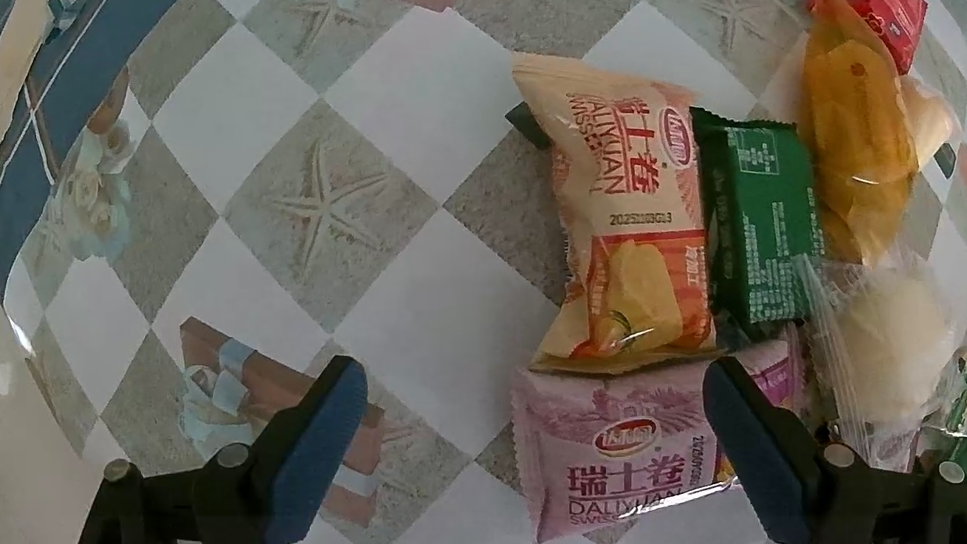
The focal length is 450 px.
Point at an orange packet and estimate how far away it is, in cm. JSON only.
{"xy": [626, 155], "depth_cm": 11.8}
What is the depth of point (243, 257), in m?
0.144
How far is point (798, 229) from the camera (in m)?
0.139
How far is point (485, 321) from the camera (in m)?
0.150
